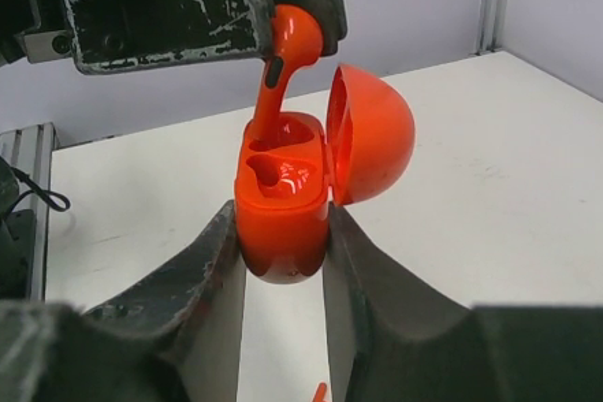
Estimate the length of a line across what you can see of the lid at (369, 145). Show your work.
Real size ≈ 2.8 cm
Opposite edges: (369, 74), (369, 197)
Size in pixels = 197 - 74 = 123 px
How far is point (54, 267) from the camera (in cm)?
50.8
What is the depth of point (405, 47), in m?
0.889
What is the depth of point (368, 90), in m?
0.115
